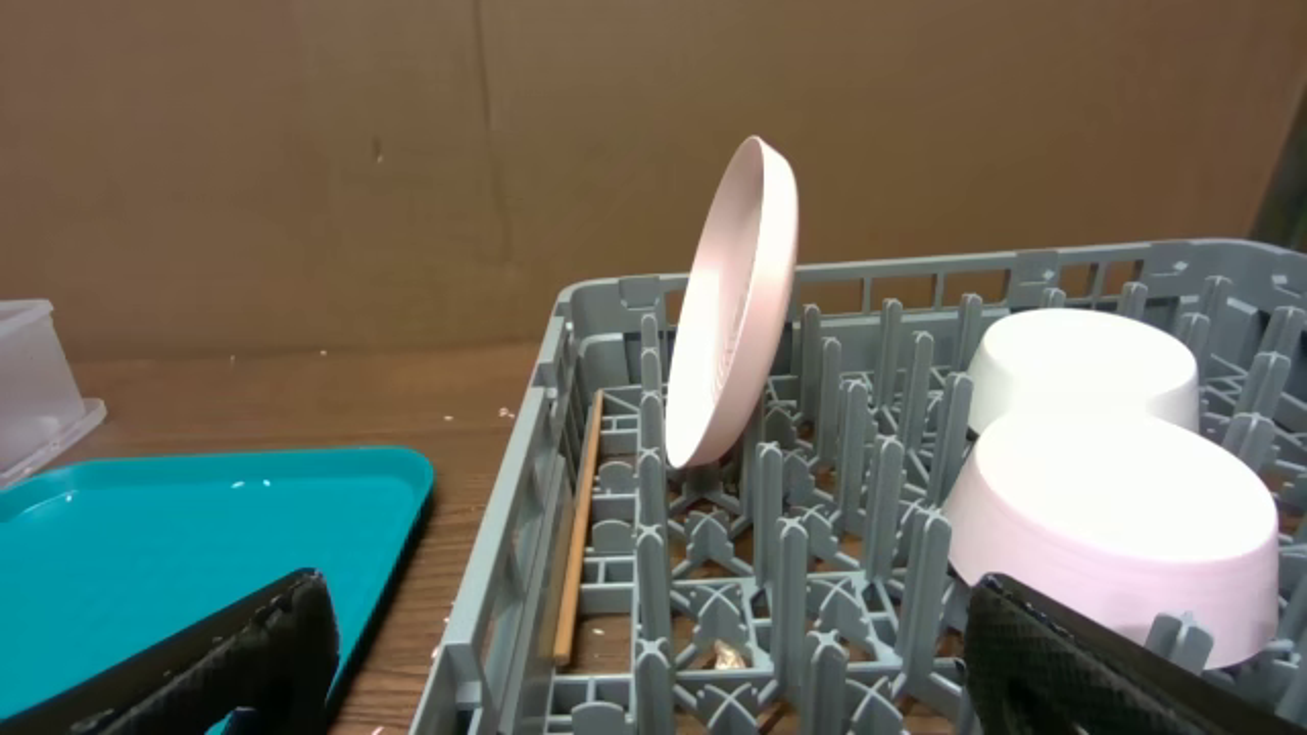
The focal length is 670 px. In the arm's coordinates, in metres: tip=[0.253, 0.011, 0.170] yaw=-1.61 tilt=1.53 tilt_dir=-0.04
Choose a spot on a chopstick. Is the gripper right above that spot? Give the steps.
Chopstick: pixel (578, 533)
Where the gripper would land: below the image
Error right in the image ≈ -0.049 m
Error up in the image ≈ 0.205 m
Image right, in the arm's axes = (cos(yaw), sin(yaw)) = (cos(-1.61), sin(-1.61)) = (-0.039, -0.999)
Image up, in the arm's axes = (-sin(yaw), cos(yaw)) = (0.999, -0.039)
Move = error right × image right + error up × image up = -0.049 × (-0.039, -0.999) + 0.205 × (0.999, -0.039) = (0.207, 0.041) m
New position = tip + move = (0.253, 0.011) + (0.207, 0.041) = (0.460, 0.052) m
Distance to move = √(0.207² + 0.041²) = 0.211 m
Lined up (within 0.02 m)? 0.211 ≥ 0.02, so no
